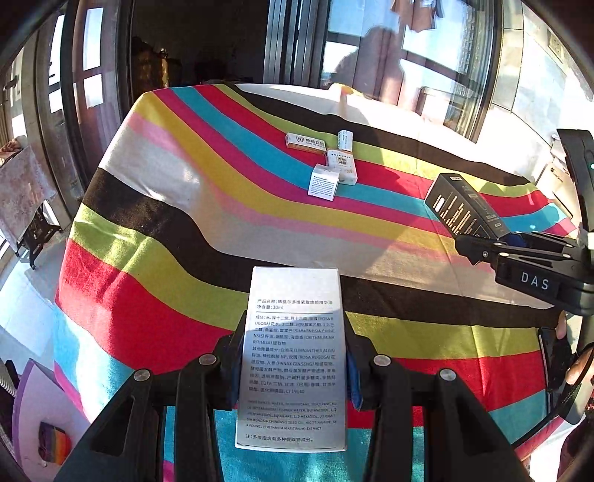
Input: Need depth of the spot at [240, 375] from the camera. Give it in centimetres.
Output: Approximately 7.9 cm.
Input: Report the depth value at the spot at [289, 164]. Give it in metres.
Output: Approximately 0.371 m.
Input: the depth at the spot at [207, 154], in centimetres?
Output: Approximately 26.3 cm.
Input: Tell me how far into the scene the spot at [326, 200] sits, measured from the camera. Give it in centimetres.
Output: Approximately 34.5 cm.
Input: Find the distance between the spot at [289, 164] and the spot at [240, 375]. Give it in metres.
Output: Approximately 0.358 m.
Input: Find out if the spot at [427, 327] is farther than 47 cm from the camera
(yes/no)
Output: No.
